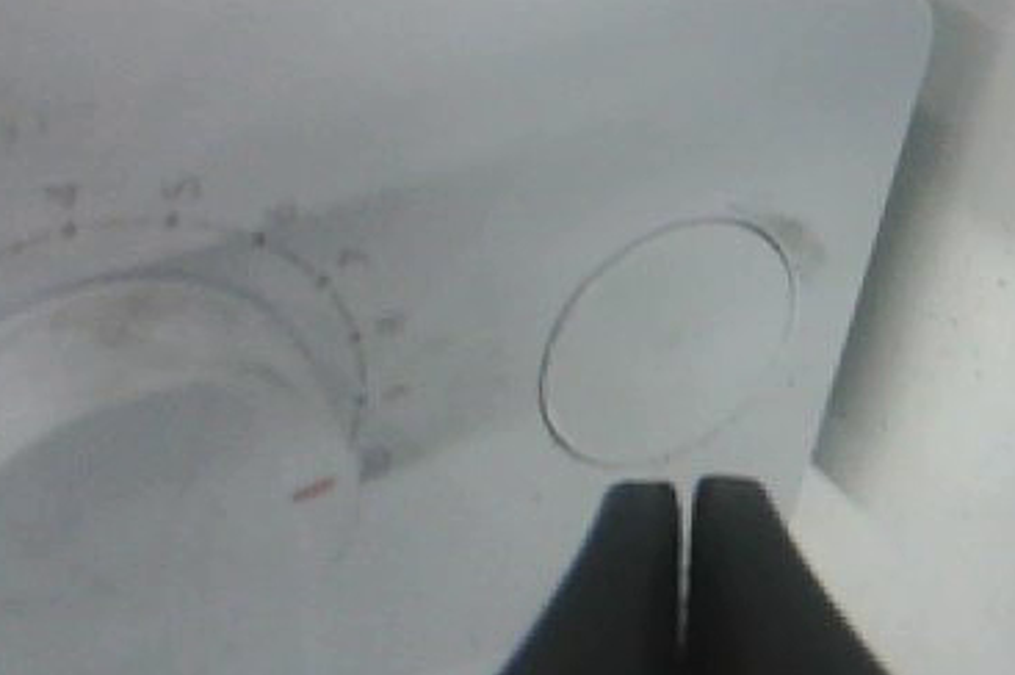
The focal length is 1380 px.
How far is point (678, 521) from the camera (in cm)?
10.9
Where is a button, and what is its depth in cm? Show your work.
Pixel: (665, 338)
Edge pixels: (553, 434), (782, 251)
Span in pixels = √((782 - 553)² + (434 - 251)²) = 293 px
Real span ≈ 3.5 cm
Distance = focal length × real span / span in pixels = 1380 × 3.5 / 293 = 16.5 cm
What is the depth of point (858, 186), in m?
0.17
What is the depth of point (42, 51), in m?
0.11
